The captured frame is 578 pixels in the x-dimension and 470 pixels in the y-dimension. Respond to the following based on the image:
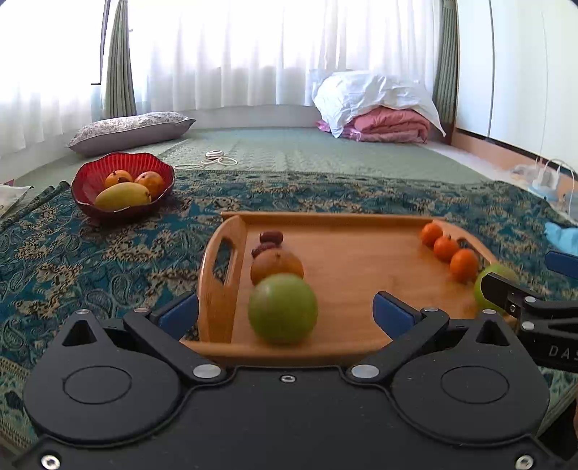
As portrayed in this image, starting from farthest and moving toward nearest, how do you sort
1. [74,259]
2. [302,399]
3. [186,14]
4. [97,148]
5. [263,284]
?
[186,14] > [97,148] > [74,259] > [263,284] > [302,399]

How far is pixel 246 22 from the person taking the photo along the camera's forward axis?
1.315 m

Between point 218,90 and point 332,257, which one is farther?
point 218,90

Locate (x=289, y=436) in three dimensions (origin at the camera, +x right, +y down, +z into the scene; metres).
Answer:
(0.000, 0.040, 0.040)

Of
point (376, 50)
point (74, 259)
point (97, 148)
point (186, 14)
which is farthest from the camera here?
point (376, 50)

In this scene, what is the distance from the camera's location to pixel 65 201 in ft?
1.631

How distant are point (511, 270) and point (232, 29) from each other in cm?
181.0

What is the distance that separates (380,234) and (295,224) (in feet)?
0.437

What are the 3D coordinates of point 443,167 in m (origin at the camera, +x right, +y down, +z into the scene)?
(0.614, -0.242, 0.920)

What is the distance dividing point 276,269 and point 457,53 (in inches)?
79.47

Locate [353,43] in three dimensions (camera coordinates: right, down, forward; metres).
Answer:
(0.430, -1.218, 1.438)

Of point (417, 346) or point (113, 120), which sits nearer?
point (417, 346)

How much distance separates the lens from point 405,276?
1.015ft

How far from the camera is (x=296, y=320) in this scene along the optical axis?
7.61 inches

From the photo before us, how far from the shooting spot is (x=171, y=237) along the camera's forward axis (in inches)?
14.70

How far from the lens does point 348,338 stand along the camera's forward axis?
0.227 meters

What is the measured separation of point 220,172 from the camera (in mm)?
677

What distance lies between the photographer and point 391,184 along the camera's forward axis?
66.3 cm

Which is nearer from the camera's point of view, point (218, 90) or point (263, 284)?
point (263, 284)

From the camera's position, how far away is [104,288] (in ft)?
0.890

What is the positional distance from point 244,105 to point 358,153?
92.8 centimetres

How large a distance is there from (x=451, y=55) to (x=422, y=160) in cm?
115.1

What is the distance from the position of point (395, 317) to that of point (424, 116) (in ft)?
5.179
